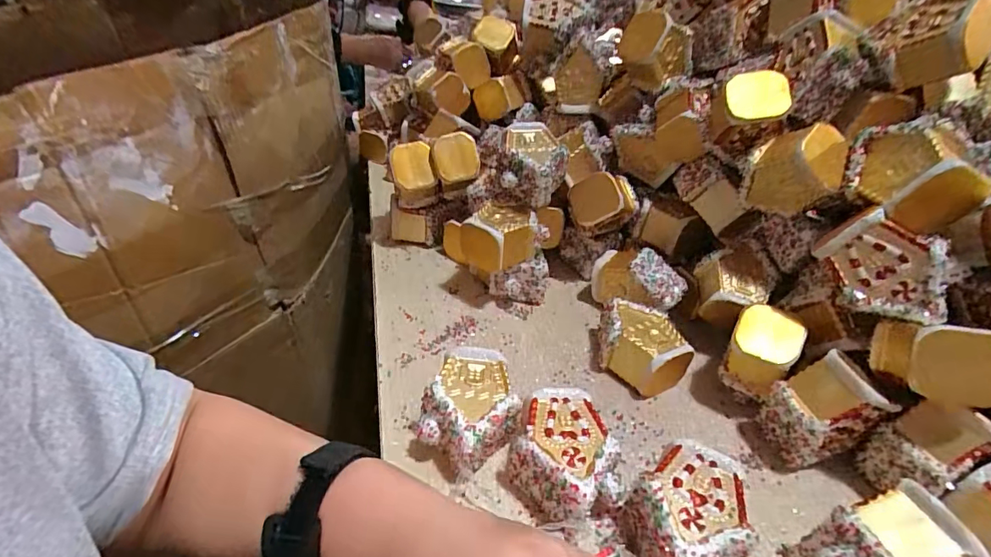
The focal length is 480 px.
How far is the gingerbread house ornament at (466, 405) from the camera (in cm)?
33.7
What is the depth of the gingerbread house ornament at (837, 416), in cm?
34.8
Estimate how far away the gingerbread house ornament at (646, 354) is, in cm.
41.3
